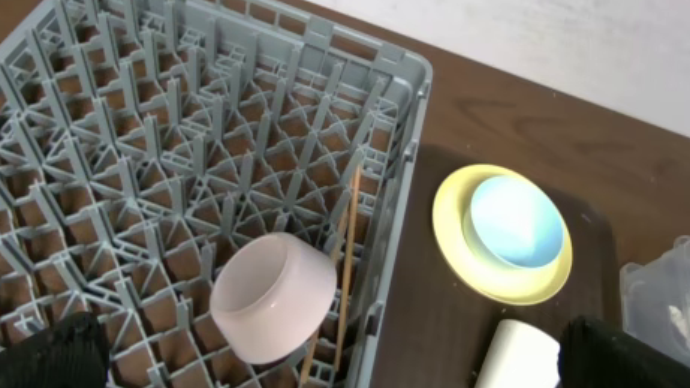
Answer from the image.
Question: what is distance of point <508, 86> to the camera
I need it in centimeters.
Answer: 76 cm.

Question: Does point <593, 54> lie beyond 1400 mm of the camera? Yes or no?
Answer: No.

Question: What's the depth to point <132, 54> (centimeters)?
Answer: 59 cm.

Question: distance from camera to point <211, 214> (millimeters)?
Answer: 532 mm.

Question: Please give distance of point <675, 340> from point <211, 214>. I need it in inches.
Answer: 21 in.

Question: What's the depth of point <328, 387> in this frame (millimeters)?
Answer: 477 mm.

